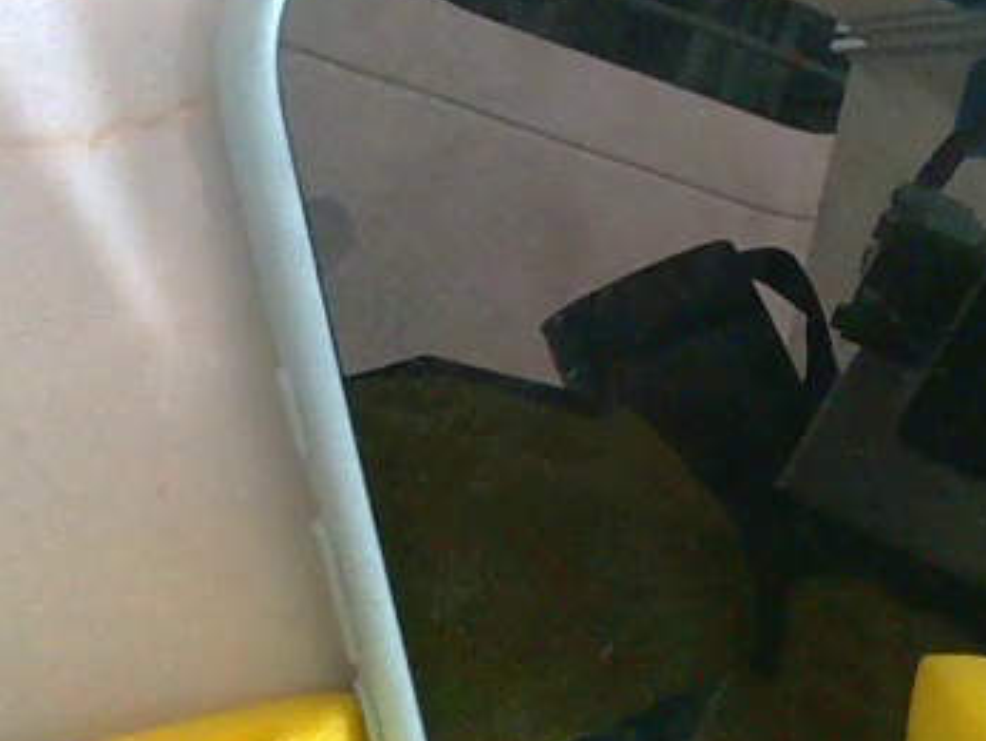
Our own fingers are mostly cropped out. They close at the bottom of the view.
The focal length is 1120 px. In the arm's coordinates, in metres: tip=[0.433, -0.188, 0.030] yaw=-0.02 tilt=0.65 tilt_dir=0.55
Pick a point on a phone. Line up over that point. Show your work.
Phone: pixel (671, 468)
Going straight down, the gripper lands at: (633, 714)
Error right in the image ≈ 0.003 m
Error up in the image ≈ 0.021 m
Image right, in the arm's axes = (cos(yaw), sin(yaw)) = (cos(-0.02), sin(-0.02)) = (1.000, -0.020)
Image up, in the arm's axes = (-sin(yaw), cos(yaw)) = (0.020, 1.000)
Move = error right · image right + error up · image up = 0.003 · (1.000, -0.020) + 0.021 · (0.020, 1.000) = (0.003, 0.021) m
Target = tip + move = (0.433, -0.188) + (0.003, 0.021) = (0.436, -0.167) m
Length of the move = √(0.003² + 0.021²) = 0.021 m
Lined up already (within 0.02 m)? 0.021 ≥ 0.02, so no
